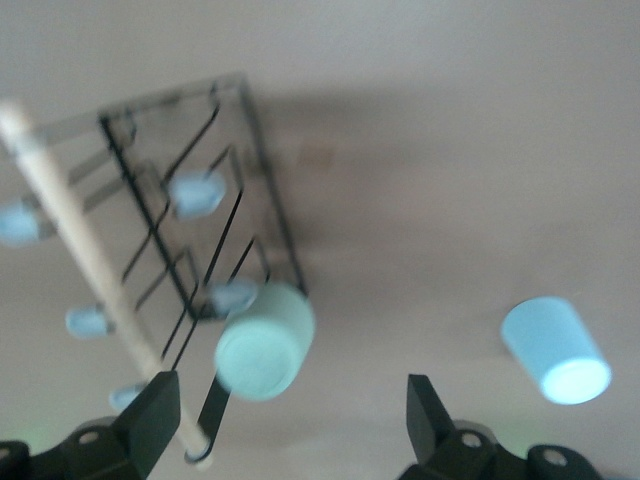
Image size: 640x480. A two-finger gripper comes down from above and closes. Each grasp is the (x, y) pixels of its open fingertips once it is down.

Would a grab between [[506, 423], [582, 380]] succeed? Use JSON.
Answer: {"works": false, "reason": "slips"}

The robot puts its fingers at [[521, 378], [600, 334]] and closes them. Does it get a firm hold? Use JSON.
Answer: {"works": true}

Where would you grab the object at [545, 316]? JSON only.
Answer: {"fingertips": [[516, 374], [602, 334]]}

